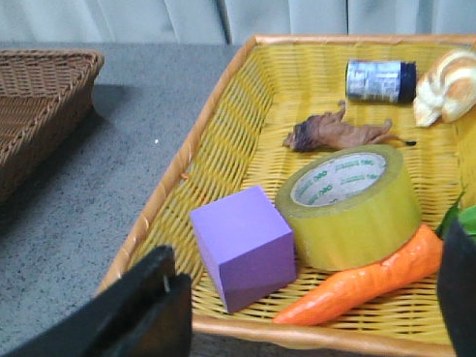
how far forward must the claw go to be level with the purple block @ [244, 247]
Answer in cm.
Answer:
18.0cm or so.
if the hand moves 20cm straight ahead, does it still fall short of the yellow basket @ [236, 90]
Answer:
Yes
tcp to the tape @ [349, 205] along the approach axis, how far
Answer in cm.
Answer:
Around 20.1cm to go.
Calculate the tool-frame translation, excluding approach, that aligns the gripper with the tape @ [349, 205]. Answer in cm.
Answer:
The in-plane displacement from the gripper axis to the tape @ [349, 205] amounts to 3.0cm right and 8.6cm down.
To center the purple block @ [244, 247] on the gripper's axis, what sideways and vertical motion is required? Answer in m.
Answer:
You'd move 0.042m left and 0.107m down.
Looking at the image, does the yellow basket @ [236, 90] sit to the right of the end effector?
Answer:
No
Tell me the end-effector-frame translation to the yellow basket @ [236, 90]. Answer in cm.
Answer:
You'd move 7.7cm left, 5.7cm down and 41.7cm forward.
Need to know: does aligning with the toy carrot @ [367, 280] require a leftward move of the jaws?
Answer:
No
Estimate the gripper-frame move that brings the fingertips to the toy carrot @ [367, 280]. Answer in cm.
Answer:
It's 4.3cm right, 13.8cm down and 18.7cm forward in the gripper's frame.
